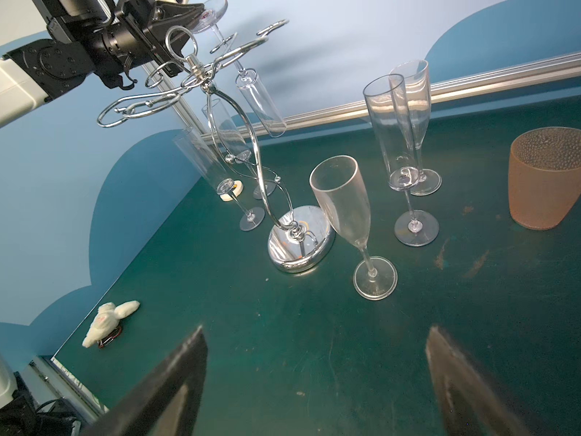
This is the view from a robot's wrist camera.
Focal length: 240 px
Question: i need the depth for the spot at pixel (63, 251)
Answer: From the viewpoint of this photo, the spot at pixel (63, 251) is 69.7 cm away.

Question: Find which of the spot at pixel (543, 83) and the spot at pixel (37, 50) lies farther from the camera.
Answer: Of the two, the spot at pixel (543, 83) and the spot at pixel (37, 50), the farther is the spot at pixel (543, 83).

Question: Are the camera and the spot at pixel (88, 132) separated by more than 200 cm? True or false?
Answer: false

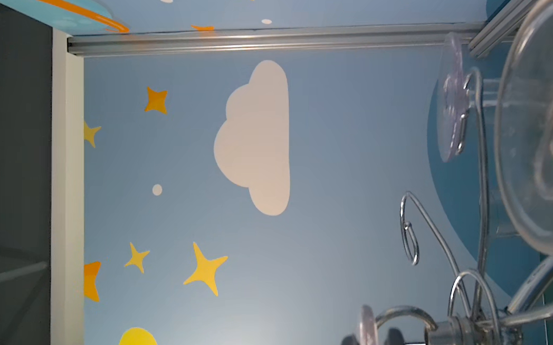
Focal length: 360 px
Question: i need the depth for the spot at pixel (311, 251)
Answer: From the viewpoint of this photo, the spot at pixel (311, 251) is 77.5 cm away.

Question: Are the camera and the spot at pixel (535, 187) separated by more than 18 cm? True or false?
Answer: false

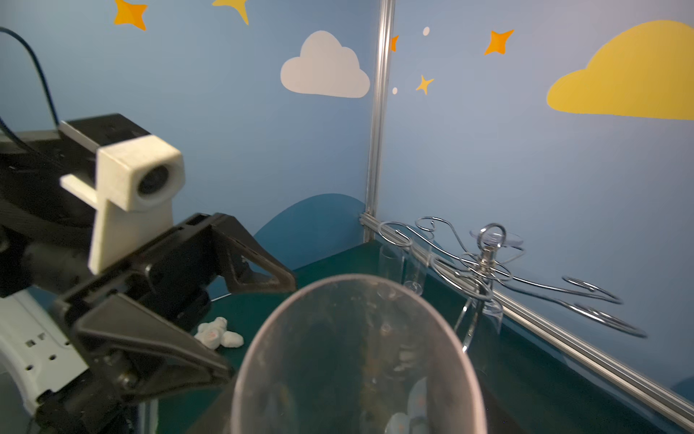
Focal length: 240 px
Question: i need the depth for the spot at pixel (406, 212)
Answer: From the viewpoint of this photo, the spot at pixel (406, 212) is 86.6 cm away.

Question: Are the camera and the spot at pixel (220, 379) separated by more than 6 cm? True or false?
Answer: true

